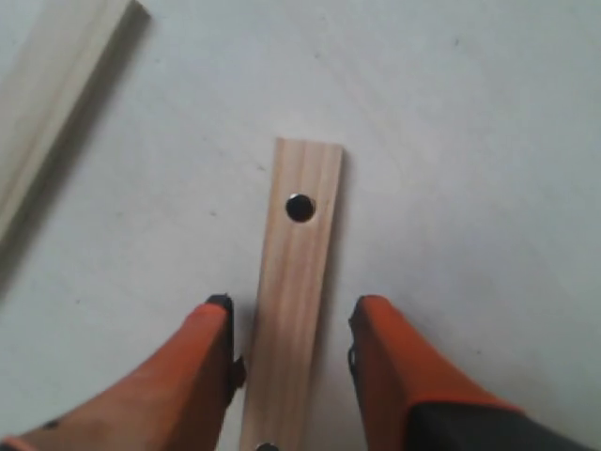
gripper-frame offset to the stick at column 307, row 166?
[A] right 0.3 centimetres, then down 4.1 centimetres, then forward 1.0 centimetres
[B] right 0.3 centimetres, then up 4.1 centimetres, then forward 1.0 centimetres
B
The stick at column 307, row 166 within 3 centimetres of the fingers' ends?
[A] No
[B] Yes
A
